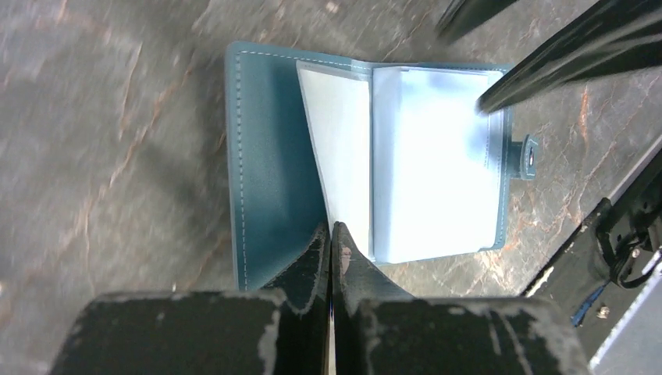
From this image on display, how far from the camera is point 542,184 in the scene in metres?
0.231

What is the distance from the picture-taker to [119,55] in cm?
12.3

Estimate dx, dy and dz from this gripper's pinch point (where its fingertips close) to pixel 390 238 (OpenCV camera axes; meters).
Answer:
(0.029, 0.006, 0.019)

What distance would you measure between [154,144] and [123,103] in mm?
18

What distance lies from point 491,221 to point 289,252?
118 mm

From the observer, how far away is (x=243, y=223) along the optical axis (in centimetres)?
12.8

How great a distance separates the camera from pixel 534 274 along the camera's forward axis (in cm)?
24.3

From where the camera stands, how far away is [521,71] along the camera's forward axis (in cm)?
11.2

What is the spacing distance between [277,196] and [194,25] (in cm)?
7.4

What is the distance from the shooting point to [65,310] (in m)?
0.128

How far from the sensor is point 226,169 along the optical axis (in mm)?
144

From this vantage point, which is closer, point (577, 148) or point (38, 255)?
point (38, 255)

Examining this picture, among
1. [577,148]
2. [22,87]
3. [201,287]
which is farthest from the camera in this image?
[577,148]

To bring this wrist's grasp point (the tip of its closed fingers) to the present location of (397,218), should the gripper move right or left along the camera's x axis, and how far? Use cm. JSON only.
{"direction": "right", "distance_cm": 3.2}

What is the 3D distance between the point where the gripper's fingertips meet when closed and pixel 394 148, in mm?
49

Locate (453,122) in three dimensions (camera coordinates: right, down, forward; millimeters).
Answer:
(59, -33, 168)

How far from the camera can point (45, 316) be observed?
126 mm

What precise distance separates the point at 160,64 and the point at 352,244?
0.100 meters

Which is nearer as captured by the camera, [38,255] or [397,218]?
[38,255]

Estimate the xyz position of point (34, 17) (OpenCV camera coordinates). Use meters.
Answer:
(-0.101, -0.057, 0.112)

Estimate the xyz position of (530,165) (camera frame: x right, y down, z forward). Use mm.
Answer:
(106, -13, 184)

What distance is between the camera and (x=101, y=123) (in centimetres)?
12.4

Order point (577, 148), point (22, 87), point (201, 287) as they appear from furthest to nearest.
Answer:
point (577, 148) > point (201, 287) > point (22, 87)

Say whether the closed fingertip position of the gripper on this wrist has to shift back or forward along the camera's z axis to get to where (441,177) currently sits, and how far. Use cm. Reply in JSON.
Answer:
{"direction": "forward", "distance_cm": 2.2}

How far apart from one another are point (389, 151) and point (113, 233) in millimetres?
122

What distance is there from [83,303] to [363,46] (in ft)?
0.531

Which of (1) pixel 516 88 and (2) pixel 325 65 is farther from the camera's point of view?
(2) pixel 325 65
